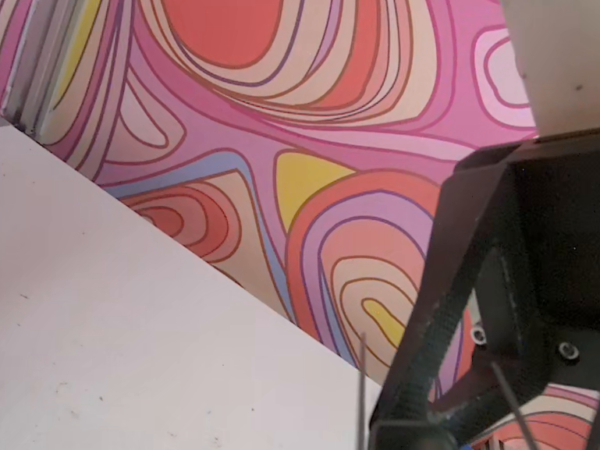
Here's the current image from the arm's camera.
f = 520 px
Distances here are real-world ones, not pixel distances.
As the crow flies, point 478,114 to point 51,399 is 19 in.
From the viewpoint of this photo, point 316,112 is 25 in away.
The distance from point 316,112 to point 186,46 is 7 in.
